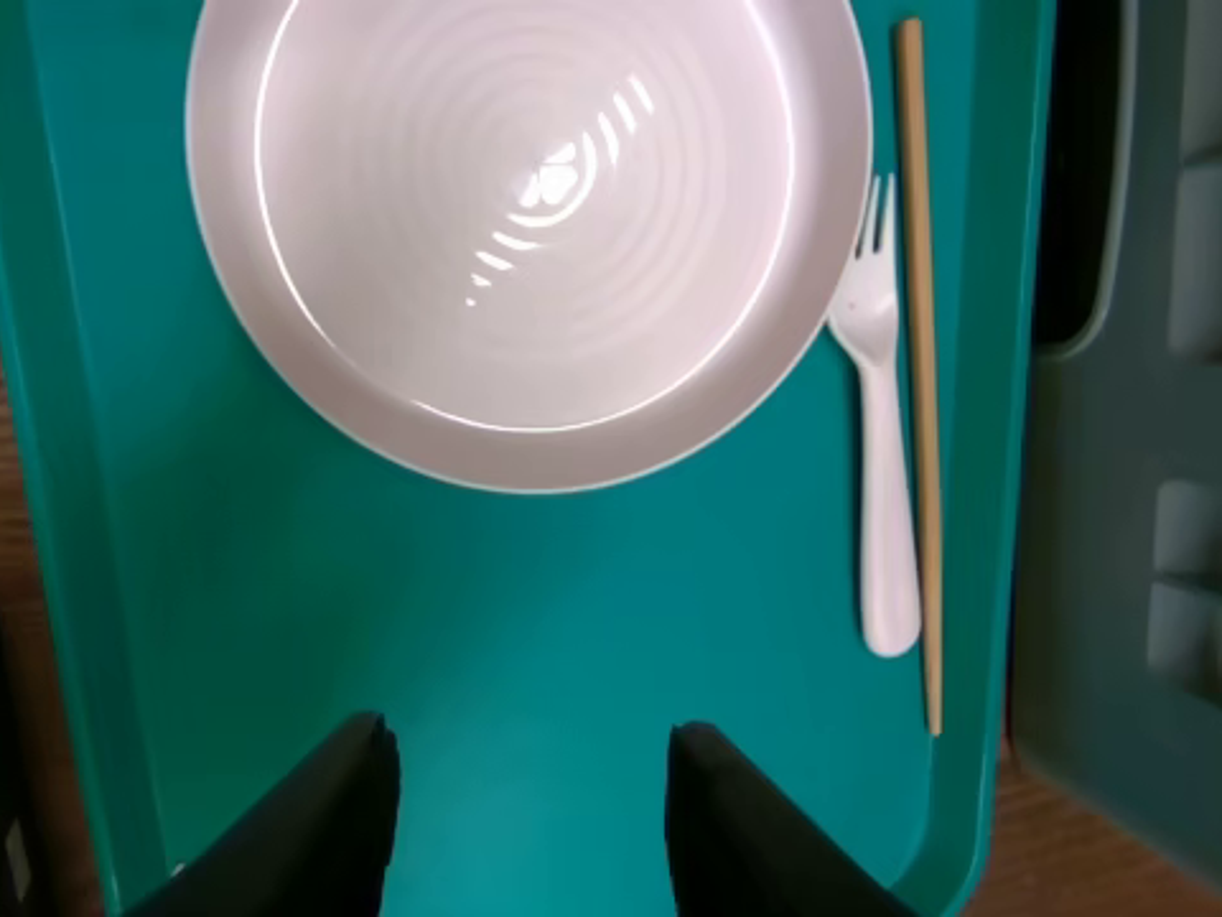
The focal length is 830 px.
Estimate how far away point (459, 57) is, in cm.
23.0
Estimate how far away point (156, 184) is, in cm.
23.0
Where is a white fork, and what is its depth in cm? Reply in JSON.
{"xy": [864, 317], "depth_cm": 25.9}
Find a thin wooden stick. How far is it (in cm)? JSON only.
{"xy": [915, 105], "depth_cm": 24.8}
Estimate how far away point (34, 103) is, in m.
0.220
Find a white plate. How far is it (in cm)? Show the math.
Location: (528, 189)
Opposite edges: (207, 245), (849, 245)
Apparent size = 849 − 207 = 642 px
True size ≈ 18.0 cm
Depth = focal length × true size / apparent size = 830 × 18.0 / 642 = 23.3 cm
